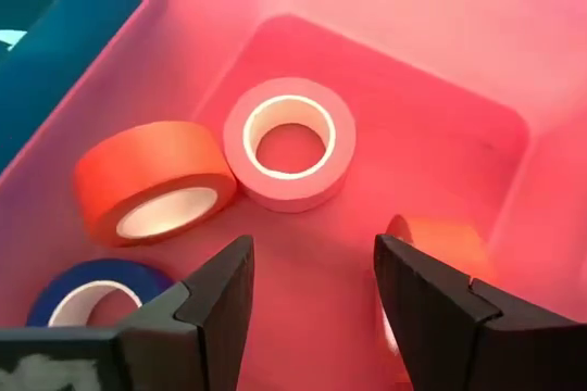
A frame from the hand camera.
Query: Which is nearer to the fingers' tips: the orange roll @ <154, 178> or the pink roll @ <290, 137>?
Result: orange roll
